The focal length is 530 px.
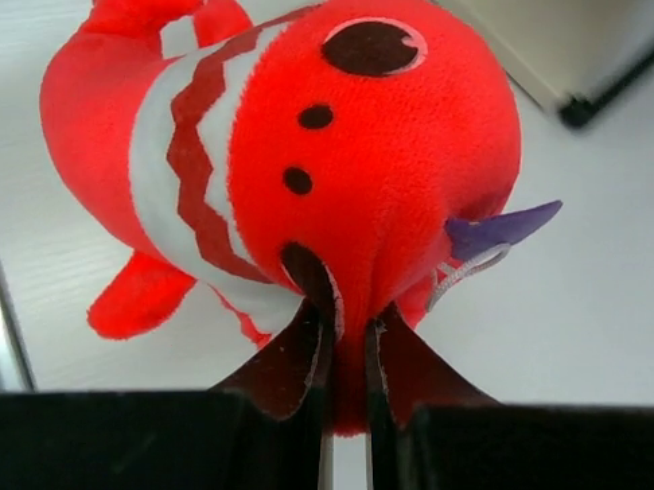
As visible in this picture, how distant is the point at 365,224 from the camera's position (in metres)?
0.108

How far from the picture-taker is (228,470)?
0.106 feet

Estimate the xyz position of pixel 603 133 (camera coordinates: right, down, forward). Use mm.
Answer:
(249, -100, 451)

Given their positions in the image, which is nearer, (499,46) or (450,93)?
(450,93)

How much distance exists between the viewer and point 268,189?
116mm

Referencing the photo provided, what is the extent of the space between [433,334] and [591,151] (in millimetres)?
220

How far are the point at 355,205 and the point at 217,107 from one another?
4.2cm

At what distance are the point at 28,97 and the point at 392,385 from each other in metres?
0.345

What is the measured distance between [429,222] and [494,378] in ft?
1.090

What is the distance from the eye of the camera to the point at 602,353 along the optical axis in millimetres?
431

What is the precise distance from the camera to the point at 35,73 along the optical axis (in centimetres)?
34.1

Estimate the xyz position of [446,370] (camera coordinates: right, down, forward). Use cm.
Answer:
(1.9, 2.0, 8.5)

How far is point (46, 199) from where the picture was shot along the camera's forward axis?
1.106ft

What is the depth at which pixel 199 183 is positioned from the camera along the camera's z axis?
129 mm

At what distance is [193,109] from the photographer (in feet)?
0.426

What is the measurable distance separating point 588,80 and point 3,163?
0.447 m

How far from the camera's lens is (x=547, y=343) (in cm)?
41.8

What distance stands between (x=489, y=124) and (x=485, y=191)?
1.5 centimetres

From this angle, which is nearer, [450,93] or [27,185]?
[450,93]

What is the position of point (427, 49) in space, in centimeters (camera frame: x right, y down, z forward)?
(2.2, -4.3, 11.4)

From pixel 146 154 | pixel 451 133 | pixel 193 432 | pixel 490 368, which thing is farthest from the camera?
pixel 490 368

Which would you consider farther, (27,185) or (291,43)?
(27,185)

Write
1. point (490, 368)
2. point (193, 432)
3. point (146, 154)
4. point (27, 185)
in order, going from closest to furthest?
point (193, 432), point (146, 154), point (27, 185), point (490, 368)
